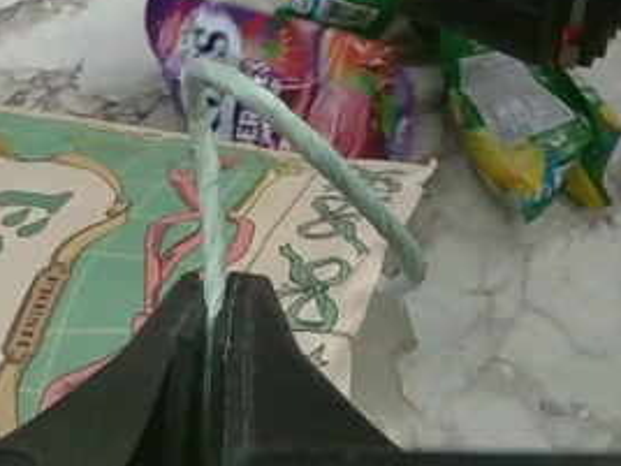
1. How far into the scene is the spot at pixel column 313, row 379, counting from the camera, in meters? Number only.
0.098
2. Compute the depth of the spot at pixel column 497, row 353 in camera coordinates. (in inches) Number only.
19.1
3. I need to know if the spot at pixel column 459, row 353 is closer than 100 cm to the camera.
Yes.
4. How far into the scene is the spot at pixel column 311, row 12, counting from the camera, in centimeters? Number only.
52.6
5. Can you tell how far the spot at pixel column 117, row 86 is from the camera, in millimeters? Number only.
498
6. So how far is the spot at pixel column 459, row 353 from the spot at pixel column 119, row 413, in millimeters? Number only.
404
